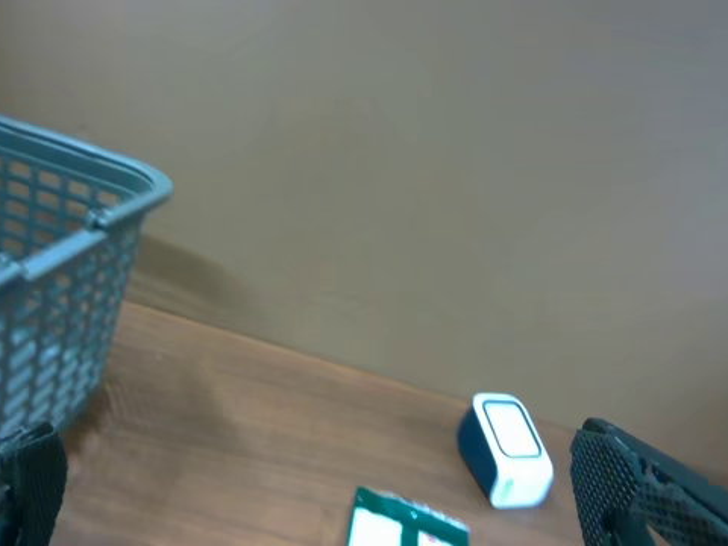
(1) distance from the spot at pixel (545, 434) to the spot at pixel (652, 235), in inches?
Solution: 13.5 in
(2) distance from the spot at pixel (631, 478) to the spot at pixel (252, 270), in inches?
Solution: 26.9 in
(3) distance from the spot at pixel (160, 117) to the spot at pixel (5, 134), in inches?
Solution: 7.8 in
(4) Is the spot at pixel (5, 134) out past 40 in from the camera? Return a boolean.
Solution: false
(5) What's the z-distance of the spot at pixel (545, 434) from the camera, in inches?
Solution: 31.8 in
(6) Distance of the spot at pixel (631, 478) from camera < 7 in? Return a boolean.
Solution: true
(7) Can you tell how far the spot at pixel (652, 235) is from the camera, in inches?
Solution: 27.4 in
